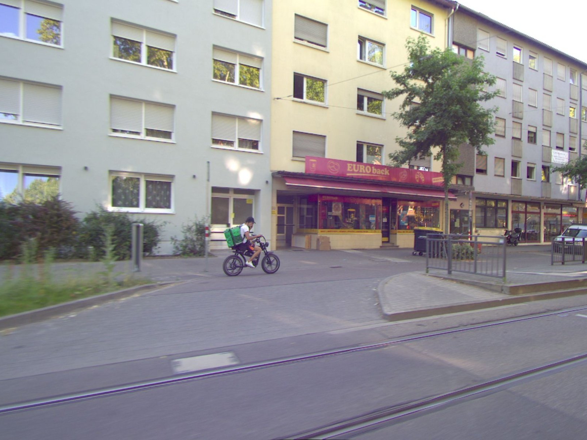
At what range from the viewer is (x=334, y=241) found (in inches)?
750

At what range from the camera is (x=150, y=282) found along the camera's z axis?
300 inches

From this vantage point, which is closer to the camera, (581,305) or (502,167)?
(581,305)

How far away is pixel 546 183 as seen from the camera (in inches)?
1110

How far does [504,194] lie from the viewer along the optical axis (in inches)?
954

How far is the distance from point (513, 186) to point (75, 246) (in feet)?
90.4

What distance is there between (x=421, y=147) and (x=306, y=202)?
654 cm

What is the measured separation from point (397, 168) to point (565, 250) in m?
9.26

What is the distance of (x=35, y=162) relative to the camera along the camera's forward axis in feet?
43.8

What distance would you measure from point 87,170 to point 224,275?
8284 mm

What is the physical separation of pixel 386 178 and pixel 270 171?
21.4ft

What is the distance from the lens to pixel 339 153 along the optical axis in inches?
756

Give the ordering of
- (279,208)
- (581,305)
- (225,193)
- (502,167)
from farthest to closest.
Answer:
(502,167) → (279,208) → (225,193) → (581,305)

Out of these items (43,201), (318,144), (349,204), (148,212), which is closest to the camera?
(43,201)

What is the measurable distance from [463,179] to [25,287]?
24.7 metres

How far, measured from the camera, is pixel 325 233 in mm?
18788

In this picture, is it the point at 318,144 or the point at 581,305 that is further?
the point at 318,144

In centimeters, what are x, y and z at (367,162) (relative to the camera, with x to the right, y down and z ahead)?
(390, -294, 1896)

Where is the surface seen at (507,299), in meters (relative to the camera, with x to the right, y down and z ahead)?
(4.15, 1.48, 6.79)

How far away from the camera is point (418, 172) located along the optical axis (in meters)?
20.8

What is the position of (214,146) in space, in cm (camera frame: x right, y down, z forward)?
(-343, -307, 1602)

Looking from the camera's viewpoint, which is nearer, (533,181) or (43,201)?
(43,201)

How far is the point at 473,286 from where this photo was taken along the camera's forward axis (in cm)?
745
